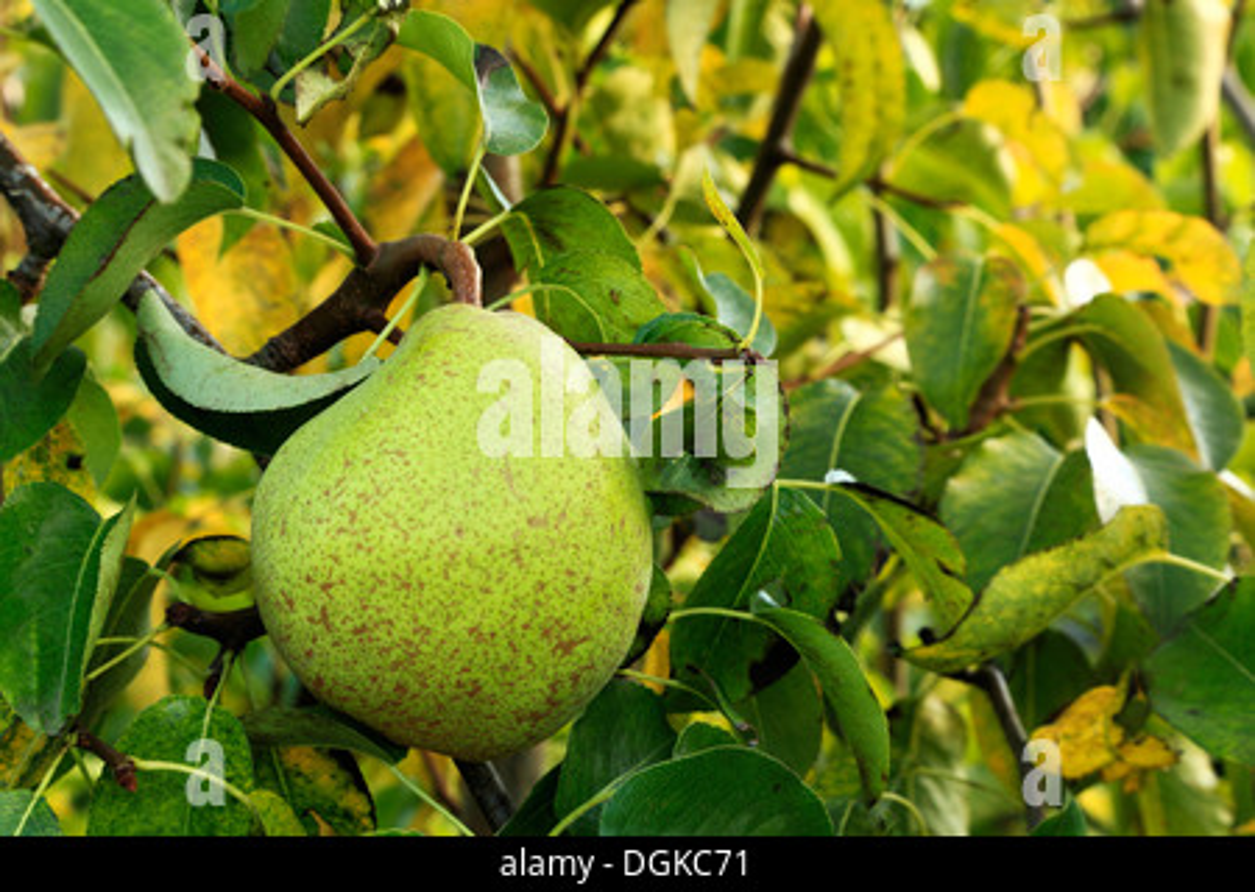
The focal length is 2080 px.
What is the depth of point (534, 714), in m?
0.402
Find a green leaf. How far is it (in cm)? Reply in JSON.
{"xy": [1044, 589], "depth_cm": 48.3}
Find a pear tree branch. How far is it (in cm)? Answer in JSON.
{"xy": [294, 154], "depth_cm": 43.0}
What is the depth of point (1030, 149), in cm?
76.9
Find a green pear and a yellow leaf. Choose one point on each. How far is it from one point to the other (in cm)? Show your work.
Green pear: pixel (458, 539), depth ≈ 38.3 cm
Yellow leaf: pixel (1175, 249), depth ≈ 67.2 cm
Difference in the image plane ≈ 22.3 cm
Depth difference = 67.2 - 38.3 = 28.9 cm
Total distance = √(difference in the image plane² + depth difference²) = √(22.3² + 28.9²) = 36.5 cm
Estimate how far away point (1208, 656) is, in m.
0.495
